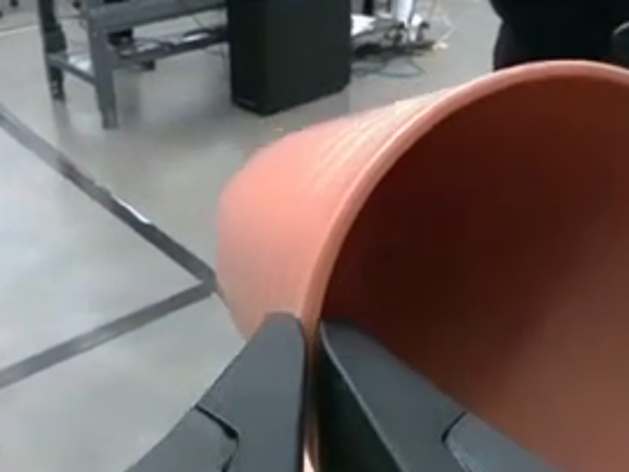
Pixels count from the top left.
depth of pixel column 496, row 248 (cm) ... 17
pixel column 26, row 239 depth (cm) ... 251
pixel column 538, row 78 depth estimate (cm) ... 12
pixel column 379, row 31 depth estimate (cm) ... 389
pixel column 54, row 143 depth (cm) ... 315
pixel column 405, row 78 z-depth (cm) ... 362
